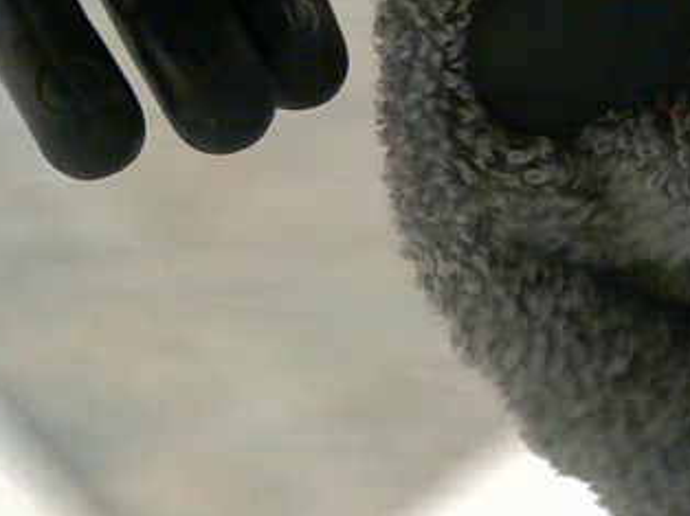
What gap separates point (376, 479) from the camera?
598 millimetres

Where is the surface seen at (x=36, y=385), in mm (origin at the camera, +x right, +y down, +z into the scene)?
(-200, 82, 564)

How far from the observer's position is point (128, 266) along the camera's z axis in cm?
55.7

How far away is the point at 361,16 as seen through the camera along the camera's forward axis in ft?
1.782

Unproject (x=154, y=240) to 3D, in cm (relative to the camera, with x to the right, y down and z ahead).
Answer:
(-12.3, -1.2, 55.5)

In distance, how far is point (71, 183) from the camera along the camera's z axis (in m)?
0.544

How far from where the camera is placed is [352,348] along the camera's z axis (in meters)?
0.580

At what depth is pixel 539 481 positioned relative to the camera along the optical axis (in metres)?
0.521

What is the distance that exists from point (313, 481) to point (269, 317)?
116 mm

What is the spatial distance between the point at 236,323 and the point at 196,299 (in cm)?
3.0

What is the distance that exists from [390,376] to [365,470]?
0.217 feet

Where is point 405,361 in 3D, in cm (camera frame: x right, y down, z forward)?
(4.0, 6.7, 58.6)

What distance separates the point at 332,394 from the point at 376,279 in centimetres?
8.1

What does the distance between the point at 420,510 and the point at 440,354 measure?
0.103 m

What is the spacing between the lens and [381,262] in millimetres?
572

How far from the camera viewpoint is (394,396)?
589mm

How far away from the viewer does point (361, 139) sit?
55.7 cm
